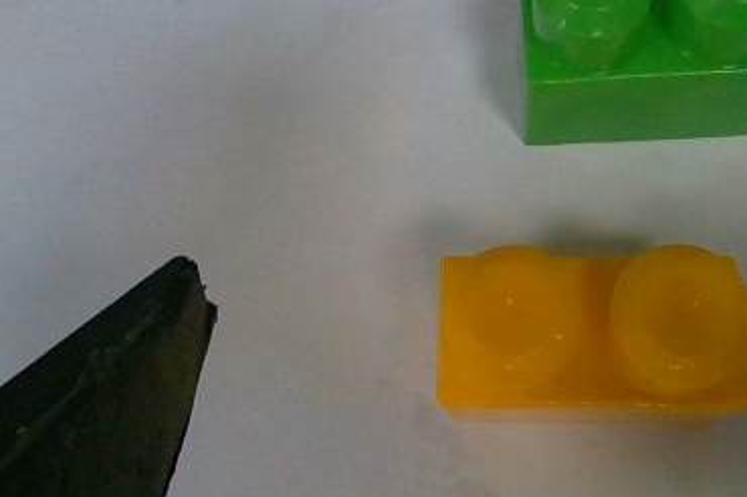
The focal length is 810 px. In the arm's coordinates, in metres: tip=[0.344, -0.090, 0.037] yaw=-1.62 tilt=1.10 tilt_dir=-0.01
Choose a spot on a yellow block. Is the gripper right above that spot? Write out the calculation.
Yellow block: at (598, 332)
Spot straight below the gripper: (525, 419)
Offset right in the image: about 0.015 m
Offset up in the image: about 0.014 m
Image right, in the arm's axes = (cos(yaw), sin(yaw)) = (cos(-1.62), sin(-1.62)) = (-0.049, -0.999)
Image up, in the arm's axes = (-sin(yaw), cos(yaw)) = (0.999, -0.049)
Move = offset right * image right + offset up * image up = 0.015 * (-0.049, -0.999) + 0.014 * (0.999, -0.049) = (0.013, -0.016) m
Goal = tip + move = (0.344, -0.090) + (0.013, -0.016) = (0.357, -0.106) m
Length of the move = sqrt(0.013^2 + (-0.016)^2) = 0.021 m
Lined up (within 0.02 m)? 0.021 >= 0.02, so no
